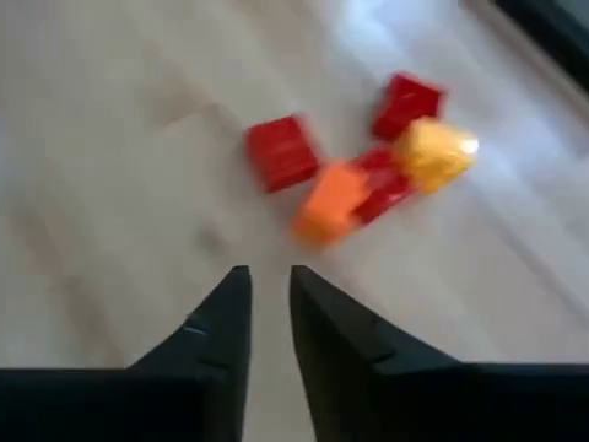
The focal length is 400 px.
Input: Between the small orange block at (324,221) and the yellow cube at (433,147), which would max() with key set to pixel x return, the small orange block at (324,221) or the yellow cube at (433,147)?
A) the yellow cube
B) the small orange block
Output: A)
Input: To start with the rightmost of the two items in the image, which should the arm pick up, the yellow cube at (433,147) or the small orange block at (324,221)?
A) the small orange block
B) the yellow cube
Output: B)
